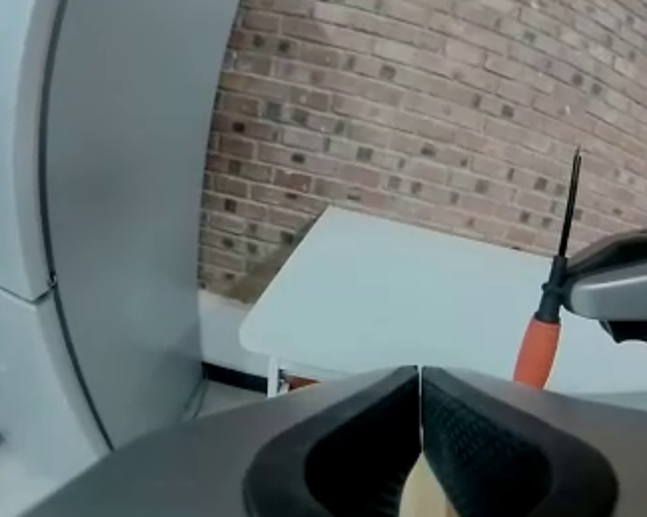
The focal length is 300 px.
proximity winner the point at x=340, y=222 vs the point at x=574, y=334: the point at x=574, y=334
farther item, the point at x=160, y=134 vs the point at x=180, y=314: the point at x=180, y=314
the point at x=484, y=286 camera distance: 575 mm
